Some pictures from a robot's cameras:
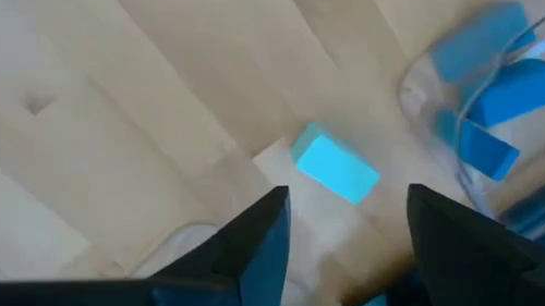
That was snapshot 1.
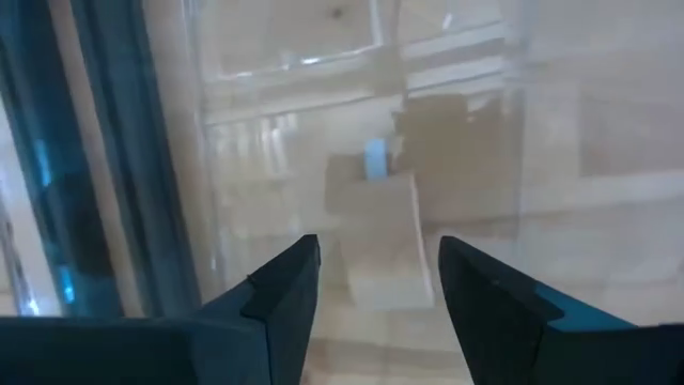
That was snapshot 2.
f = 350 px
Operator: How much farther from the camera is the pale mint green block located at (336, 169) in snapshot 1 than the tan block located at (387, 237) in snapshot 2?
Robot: 9.4 centimeters
